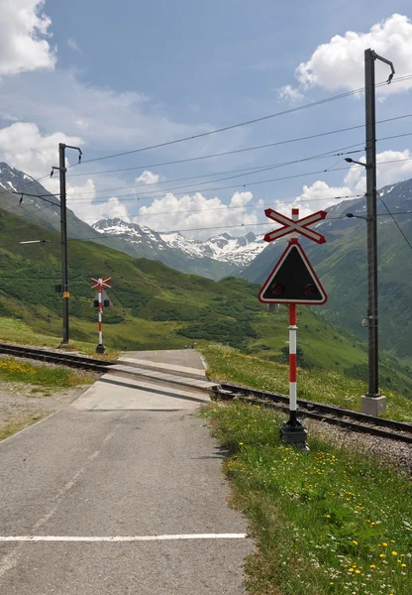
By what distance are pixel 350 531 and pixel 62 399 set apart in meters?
13.7

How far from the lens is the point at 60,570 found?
557 cm

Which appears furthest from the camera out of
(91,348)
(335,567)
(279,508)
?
(91,348)

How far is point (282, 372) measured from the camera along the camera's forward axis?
31.4 m

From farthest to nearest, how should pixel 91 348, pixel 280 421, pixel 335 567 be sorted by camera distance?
pixel 91 348
pixel 280 421
pixel 335 567

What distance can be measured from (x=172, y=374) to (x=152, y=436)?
1085cm

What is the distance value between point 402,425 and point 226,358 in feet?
59.7

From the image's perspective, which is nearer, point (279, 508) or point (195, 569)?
point (195, 569)

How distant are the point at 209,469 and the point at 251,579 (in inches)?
164

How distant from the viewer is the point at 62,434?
12211 mm

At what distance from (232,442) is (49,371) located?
46.4ft

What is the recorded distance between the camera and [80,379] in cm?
2133

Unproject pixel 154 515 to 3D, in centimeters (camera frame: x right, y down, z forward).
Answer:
(-80, 334, 720)

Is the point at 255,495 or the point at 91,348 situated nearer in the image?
the point at 255,495

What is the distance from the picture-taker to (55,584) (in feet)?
17.3

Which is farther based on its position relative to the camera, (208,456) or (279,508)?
(208,456)

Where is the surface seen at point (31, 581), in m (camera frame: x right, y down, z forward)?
(-1.99, 3.23, 5.34)

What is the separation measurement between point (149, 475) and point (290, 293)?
485 centimetres

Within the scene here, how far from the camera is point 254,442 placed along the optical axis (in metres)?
10.7

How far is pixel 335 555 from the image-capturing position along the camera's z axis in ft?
18.4

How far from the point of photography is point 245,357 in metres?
36.7

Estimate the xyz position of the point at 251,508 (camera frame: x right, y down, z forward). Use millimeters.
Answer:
(688, 3212, 7152)

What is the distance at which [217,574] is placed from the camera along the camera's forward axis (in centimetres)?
547
